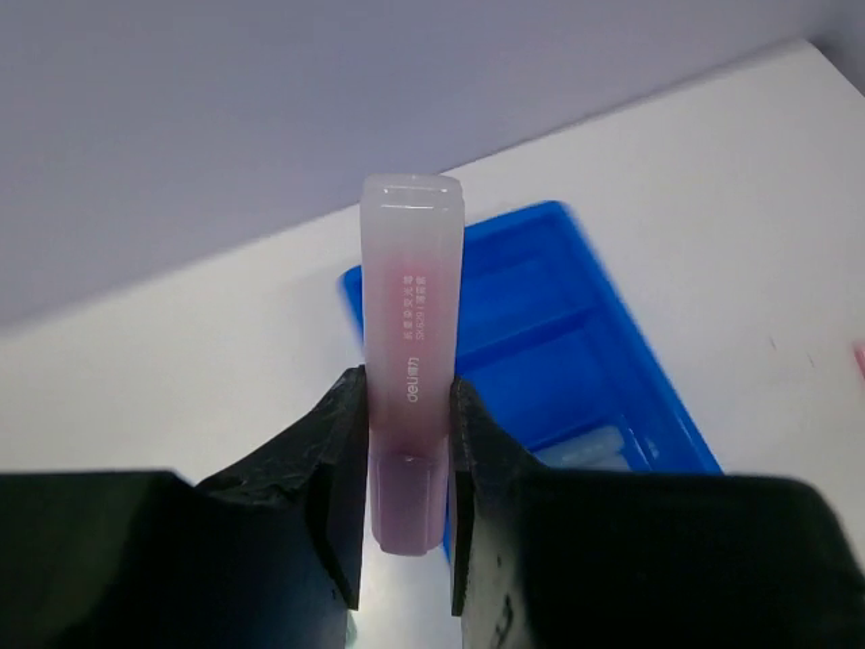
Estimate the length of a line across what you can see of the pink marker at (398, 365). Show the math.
True span ≈ 2.2 cm
Endpoints: (366, 365), (453, 365)
Span in the image = 453 − 366 = 87 px
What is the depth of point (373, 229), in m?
0.119
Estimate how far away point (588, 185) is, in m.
0.548
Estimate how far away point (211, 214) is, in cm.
46.1
